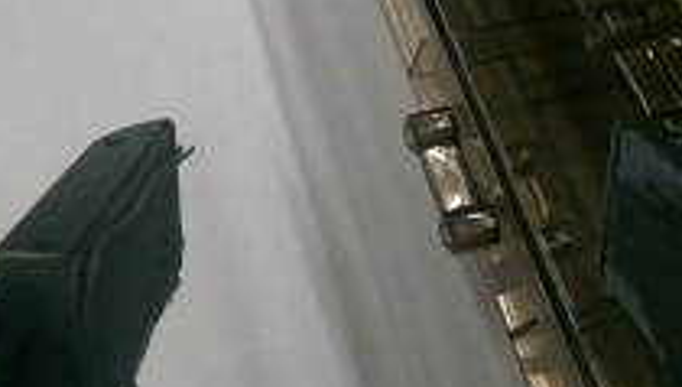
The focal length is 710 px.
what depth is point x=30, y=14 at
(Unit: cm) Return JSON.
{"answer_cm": 22.5}
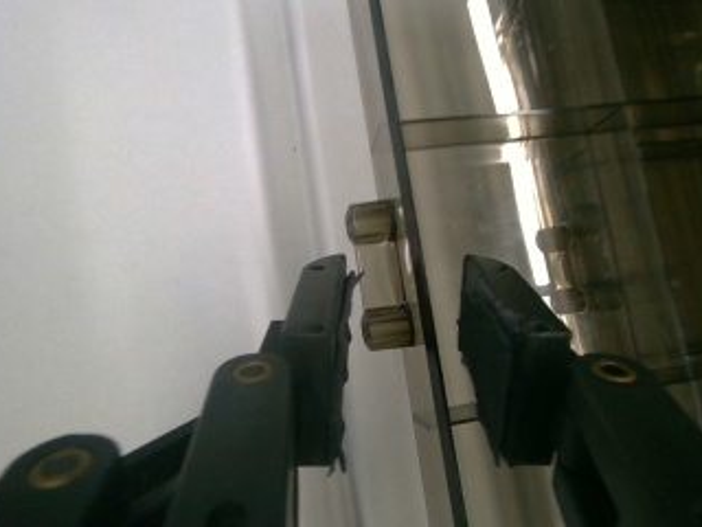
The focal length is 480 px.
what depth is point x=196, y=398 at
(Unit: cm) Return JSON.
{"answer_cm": 14.2}
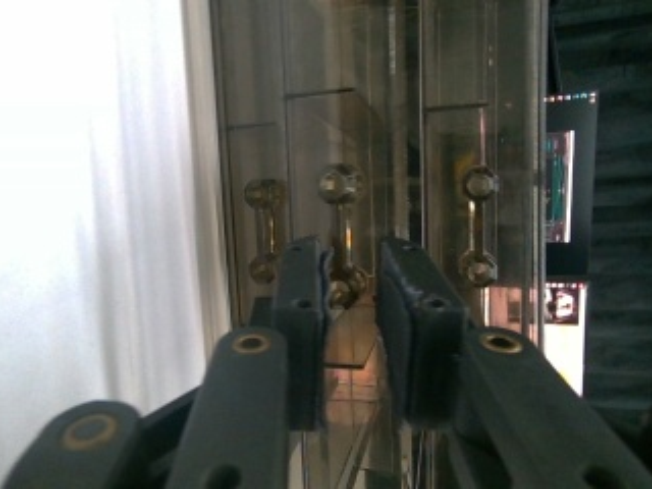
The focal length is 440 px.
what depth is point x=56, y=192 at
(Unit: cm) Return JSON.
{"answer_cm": 9.0}
